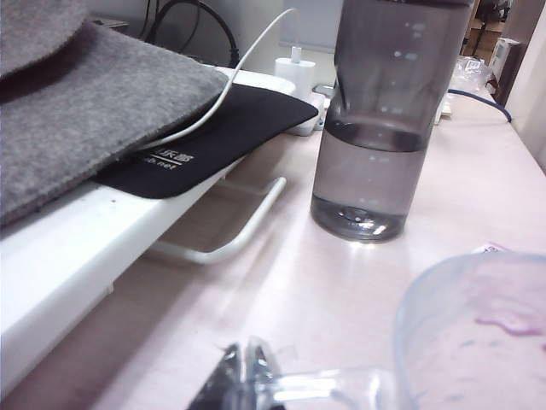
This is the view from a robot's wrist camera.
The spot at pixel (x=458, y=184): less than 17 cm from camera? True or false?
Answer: False
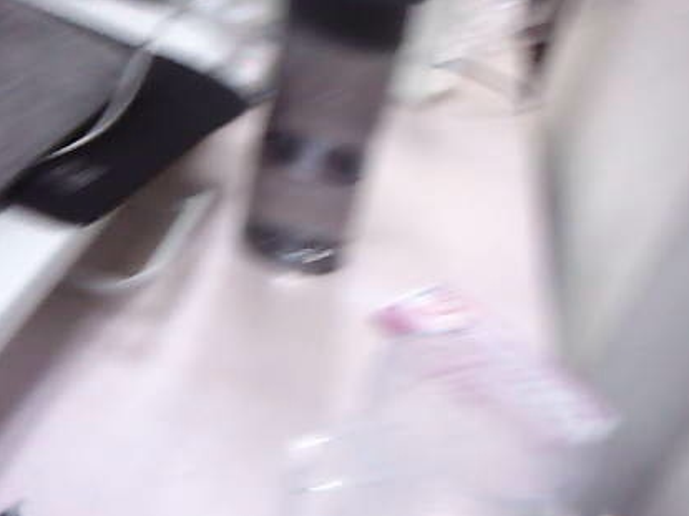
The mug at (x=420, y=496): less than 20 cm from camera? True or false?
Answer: False
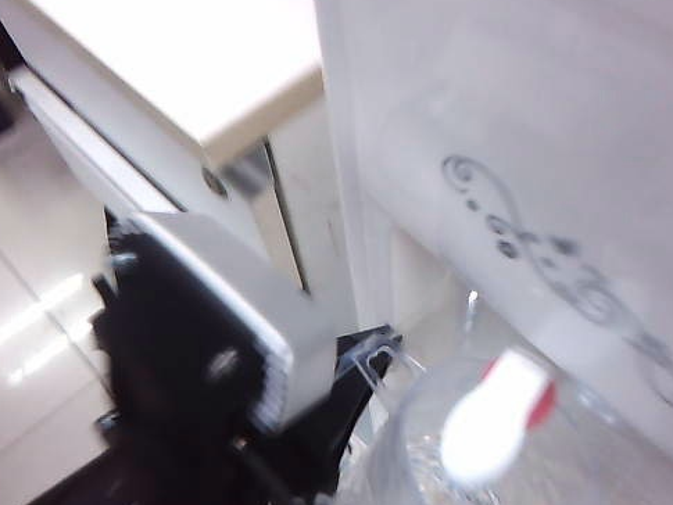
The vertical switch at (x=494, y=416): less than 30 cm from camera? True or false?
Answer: True
